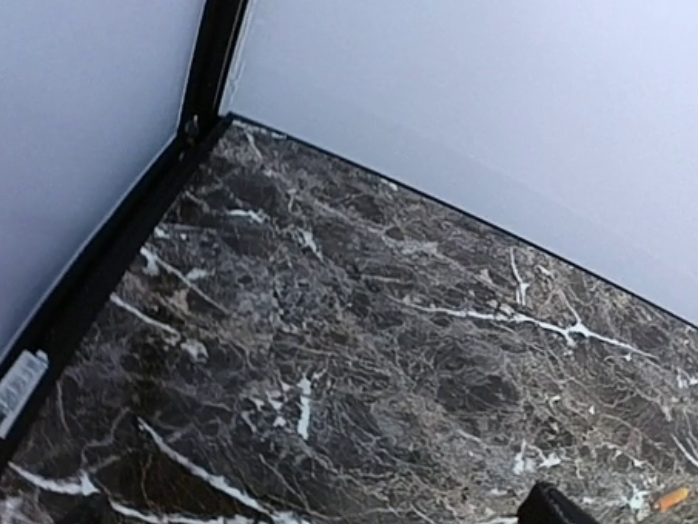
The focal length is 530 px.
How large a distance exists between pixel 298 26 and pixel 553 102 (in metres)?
0.23

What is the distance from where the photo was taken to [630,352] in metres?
0.45

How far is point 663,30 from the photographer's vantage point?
1.205 ft

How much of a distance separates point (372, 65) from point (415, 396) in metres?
0.28

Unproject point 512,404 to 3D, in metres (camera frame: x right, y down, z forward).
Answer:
(0.116, 0.100, 0.353)

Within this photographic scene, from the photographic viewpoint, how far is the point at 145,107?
368 millimetres

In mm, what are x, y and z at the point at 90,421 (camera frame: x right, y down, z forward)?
(-130, 83, 238)

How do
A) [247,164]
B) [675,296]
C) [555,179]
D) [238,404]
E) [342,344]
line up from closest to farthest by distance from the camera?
[238,404], [342,344], [247,164], [555,179], [675,296]

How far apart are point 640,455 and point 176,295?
370mm

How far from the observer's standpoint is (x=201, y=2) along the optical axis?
1.258 ft

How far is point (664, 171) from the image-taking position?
0.45m

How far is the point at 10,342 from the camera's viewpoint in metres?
0.27

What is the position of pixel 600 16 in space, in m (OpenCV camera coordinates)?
(0.213, -0.200, 0.374)

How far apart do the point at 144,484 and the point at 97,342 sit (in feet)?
0.28

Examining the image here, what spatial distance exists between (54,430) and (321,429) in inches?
5.70

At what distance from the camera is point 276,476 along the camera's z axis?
0.26 m

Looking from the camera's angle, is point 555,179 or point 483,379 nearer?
point 483,379

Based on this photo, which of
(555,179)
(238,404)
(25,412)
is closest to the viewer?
(25,412)

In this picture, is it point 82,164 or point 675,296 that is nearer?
point 82,164

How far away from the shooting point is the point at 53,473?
213 mm

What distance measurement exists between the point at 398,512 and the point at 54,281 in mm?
260

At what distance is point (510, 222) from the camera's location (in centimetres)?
52.1
